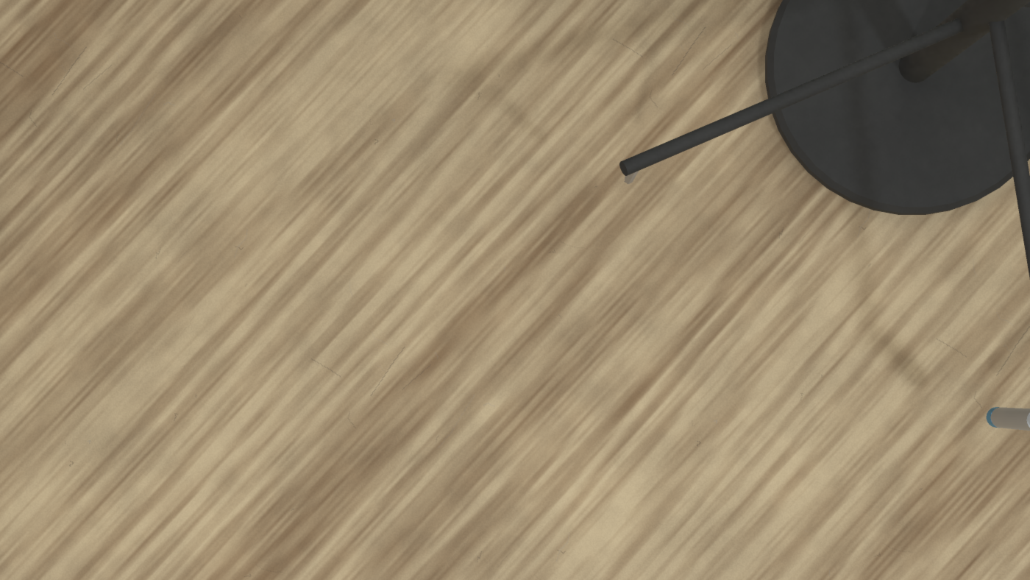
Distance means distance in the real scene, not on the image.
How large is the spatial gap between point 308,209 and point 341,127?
0.151 feet

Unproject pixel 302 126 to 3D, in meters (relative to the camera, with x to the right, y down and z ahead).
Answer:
(-0.111, -0.085, 0.896)

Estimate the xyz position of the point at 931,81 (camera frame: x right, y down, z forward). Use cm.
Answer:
(21.4, -10.7, 88.3)

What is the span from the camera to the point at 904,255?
89.2cm

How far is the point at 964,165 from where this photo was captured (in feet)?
2.888

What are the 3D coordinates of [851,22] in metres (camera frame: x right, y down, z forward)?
(0.174, -0.138, 0.885)

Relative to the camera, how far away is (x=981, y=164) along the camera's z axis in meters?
0.880

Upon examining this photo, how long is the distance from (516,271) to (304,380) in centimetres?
12.3

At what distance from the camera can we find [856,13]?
2.903 feet

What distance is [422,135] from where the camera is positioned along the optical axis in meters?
0.896

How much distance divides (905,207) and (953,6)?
0.107 m

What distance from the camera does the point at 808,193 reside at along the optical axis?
894 millimetres

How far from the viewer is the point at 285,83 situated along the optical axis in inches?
35.32

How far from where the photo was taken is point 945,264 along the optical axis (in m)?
0.892

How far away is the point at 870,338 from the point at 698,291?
9.2cm

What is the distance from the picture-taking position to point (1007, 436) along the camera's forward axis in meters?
0.887

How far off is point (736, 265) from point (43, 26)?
0.383 meters

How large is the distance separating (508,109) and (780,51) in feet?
0.470
